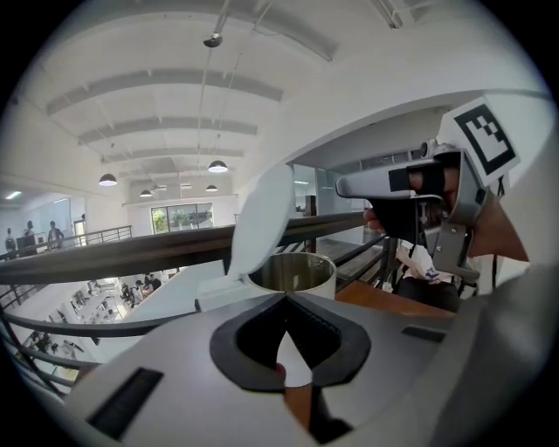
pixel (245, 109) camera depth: 2.710 meters
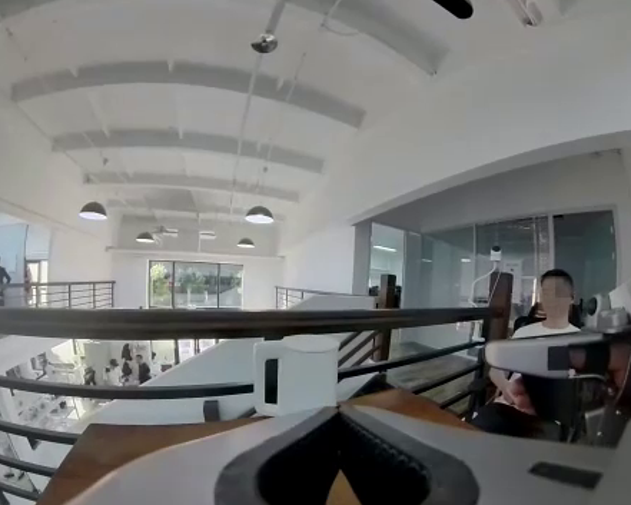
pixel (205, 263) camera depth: 5.876 meters
